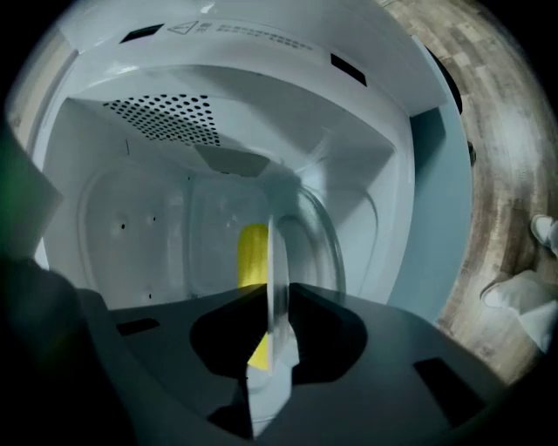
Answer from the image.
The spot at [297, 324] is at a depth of 0.082 m.
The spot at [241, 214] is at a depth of 0.224 m.
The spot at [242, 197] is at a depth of 0.222 m.
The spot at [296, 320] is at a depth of 0.085 m.
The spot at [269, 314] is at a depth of 0.088 m.
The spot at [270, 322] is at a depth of 0.086 m.
